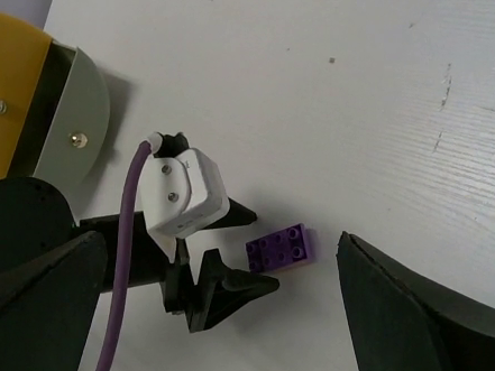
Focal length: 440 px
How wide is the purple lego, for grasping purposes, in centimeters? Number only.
3.1
